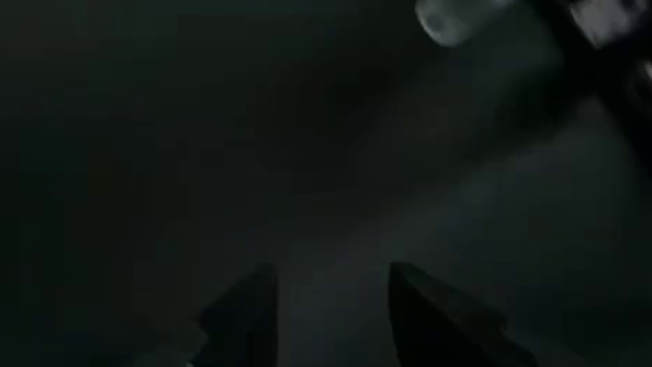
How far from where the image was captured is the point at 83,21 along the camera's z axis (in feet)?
1.17

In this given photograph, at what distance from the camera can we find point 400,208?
0.42 m

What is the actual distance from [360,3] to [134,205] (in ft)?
1.05

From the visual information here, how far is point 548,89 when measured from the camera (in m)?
0.58

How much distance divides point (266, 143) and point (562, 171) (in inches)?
14.01

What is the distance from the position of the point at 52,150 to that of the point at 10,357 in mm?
141

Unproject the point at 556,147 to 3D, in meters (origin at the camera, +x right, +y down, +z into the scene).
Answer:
(0.267, -0.041, 0.551)

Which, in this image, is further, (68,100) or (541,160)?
(541,160)

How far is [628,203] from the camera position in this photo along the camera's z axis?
1.878 feet

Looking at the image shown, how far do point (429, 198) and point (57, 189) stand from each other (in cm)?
31.8

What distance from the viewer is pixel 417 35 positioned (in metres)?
0.52

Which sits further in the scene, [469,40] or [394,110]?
[469,40]

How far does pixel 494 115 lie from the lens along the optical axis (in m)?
0.53

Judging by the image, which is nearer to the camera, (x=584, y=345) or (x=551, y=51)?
(x=584, y=345)

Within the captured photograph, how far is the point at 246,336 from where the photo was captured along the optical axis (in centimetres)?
6.7

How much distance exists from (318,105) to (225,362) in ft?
1.25

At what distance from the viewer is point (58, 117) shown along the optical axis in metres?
0.32

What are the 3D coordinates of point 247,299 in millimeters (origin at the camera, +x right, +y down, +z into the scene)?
(-14, 21, 81)

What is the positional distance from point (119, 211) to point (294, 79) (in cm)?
19.7

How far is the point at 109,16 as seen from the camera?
0.37 meters

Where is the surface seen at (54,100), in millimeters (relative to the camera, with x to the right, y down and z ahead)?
(-201, -61, 325)

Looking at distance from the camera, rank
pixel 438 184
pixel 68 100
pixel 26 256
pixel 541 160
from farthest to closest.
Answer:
pixel 541 160, pixel 438 184, pixel 68 100, pixel 26 256

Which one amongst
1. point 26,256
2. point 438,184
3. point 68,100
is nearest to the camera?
point 26,256
